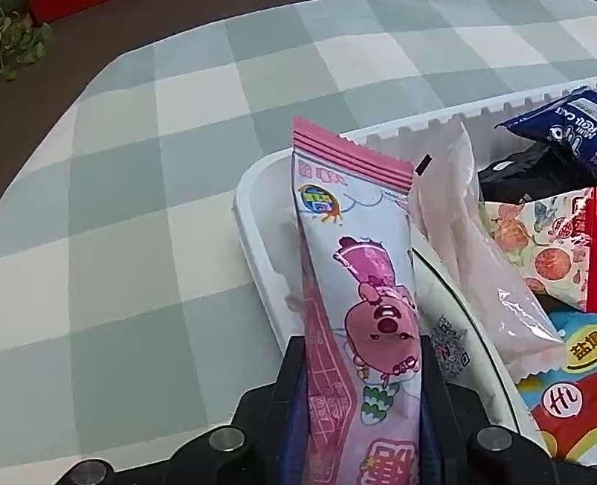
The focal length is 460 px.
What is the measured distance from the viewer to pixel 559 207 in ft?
0.579

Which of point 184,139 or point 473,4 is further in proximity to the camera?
point 473,4

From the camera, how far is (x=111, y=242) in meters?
0.218

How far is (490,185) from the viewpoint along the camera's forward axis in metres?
0.216

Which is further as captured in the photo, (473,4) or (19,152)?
(19,152)

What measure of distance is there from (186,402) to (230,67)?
0.717ft

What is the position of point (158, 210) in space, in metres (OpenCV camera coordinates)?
(-0.072, -0.016, 0.228)

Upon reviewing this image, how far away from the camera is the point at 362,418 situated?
0.311 feet

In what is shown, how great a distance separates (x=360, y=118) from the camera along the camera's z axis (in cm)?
25.9

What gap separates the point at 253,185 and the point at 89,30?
177.5 cm

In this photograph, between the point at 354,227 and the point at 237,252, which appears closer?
the point at 354,227

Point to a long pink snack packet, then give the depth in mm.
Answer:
(357, 324), 105 mm

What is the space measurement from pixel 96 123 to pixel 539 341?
27.6 cm

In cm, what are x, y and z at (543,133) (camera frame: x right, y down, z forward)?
(12.6, -5.7, 21.0)

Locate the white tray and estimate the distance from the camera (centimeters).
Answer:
[261,235], 17.8 centimeters

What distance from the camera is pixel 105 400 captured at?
17.1 cm

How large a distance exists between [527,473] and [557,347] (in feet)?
0.307

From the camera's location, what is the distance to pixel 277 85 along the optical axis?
279 mm

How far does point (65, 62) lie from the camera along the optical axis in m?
1.417
